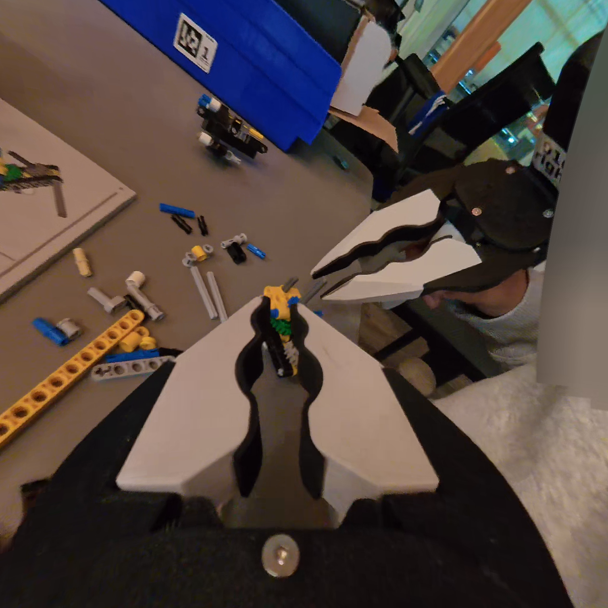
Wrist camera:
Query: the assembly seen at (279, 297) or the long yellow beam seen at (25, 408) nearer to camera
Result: long yellow beam
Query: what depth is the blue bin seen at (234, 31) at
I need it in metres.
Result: 0.342
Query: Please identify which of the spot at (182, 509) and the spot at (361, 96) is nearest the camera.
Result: spot at (182, 509)
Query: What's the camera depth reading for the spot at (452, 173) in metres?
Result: 0.244
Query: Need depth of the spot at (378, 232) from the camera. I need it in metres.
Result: 0.230
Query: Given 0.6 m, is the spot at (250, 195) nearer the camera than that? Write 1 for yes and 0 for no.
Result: 1
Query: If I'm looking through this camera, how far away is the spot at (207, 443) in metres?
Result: 0.068
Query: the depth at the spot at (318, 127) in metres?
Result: 0.384
